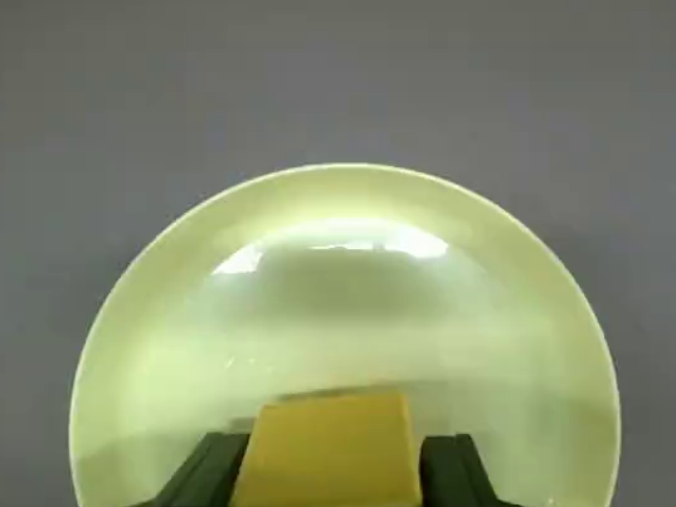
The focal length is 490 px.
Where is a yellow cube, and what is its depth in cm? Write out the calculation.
Location: (326, 469)
Opposite edges: (233, 491), (421, 491)
Span in pixels = 421 - 233 = 188 px
True span ≈ 4.5 cm
Distance from the camera = focal length · true span / span in pixels = 490 · 4.5 / 188 = 11.7 cm
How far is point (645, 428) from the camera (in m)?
0.190
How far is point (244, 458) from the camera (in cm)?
12.8
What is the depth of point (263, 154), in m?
0.177
